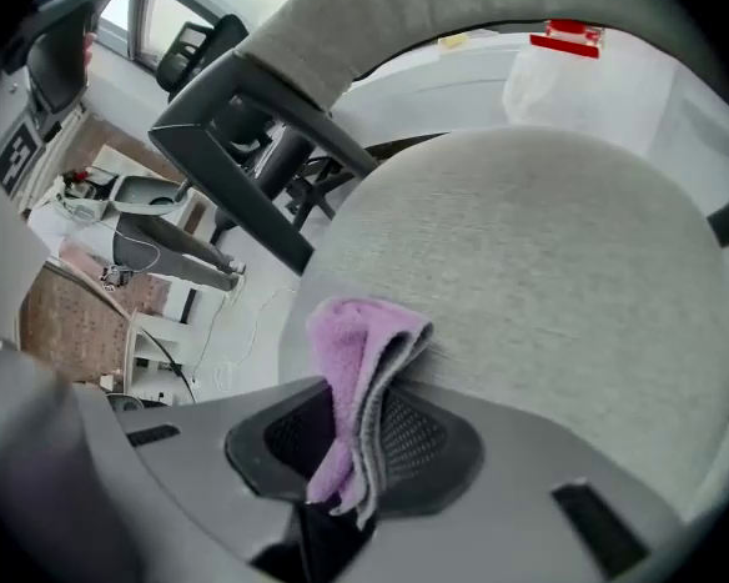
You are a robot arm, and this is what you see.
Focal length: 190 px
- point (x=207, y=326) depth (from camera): 1.5m
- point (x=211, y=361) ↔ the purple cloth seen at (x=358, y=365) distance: 1.8m
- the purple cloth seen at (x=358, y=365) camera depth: 0.1m
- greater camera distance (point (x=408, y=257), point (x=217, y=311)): Point (x=217, y=311)
